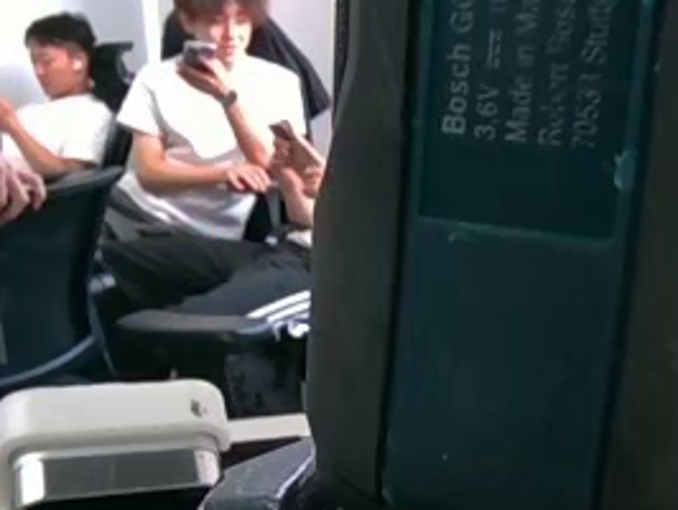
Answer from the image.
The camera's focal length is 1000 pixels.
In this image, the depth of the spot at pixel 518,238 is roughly 6.3 cm.
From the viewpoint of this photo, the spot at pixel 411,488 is 6.9 cm away.
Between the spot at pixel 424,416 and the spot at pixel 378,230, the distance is 1.3 cm.
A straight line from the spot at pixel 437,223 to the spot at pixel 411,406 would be 1.3 cm long.
